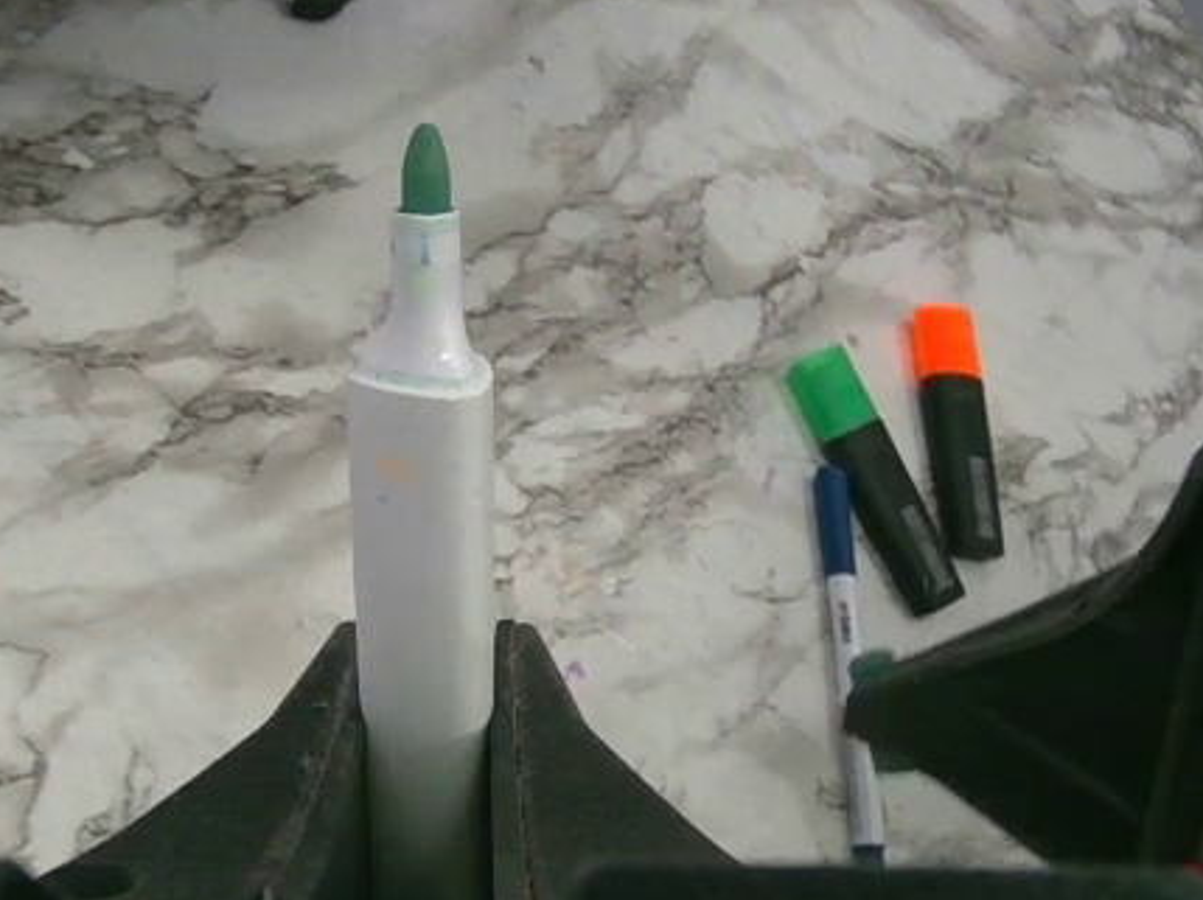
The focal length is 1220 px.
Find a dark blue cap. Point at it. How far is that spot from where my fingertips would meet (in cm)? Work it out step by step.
Where the fingertips would meet: at (440, 650), depth ≈ 14.9 cm
Dark blue cap: at (831, 489), depth ≈ 44.1 cm
Ahead = object depth − fingertip depth = 44.1 − 14.9 = 29.2 cm
Right of the fingertips ≈ 12.8 cm
Down from the fingertips ≈ -2.1 cm
Total distance = √(ahead² + right² + down²) = √(29.2² + 12.8² + (-2.1)²) = 32.0 cm
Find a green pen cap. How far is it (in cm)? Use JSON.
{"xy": [823, 377], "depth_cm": 45.3}
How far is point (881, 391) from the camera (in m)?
0.484
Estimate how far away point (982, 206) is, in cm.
55.4
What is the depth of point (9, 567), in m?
0.326
